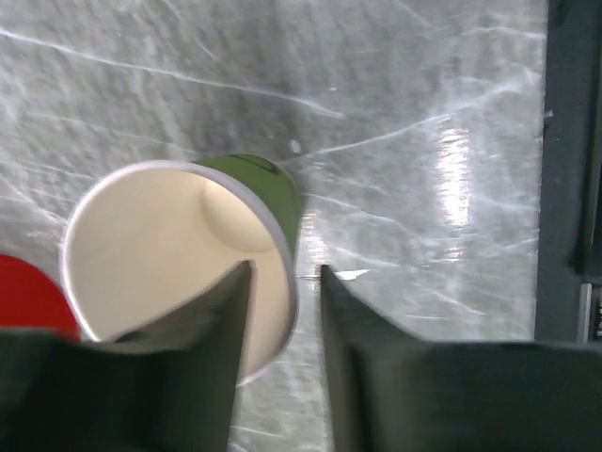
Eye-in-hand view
Query: Give the 3D distance separating the spot at (118, 403) and the cup near (160, 245).
A. 21 mm B. 136 mm C. 39 mm D. 73 mm
Result: B.
Query: how far away is the cup near (160, 245) from the camera in this shot
A. 110 mm B. 178 mm
Result: B.
Query: From where this photo was taken, how far away is the spot at (260, 167)?
A. 404 mm B. 884 mm C. 185 mm
Result: C.
Query: Give the depth of the spot at (523, 68) relative to the camera.
A. 187 mm B. 381 mm C. 779 mm D. 91 mm
Result: A.
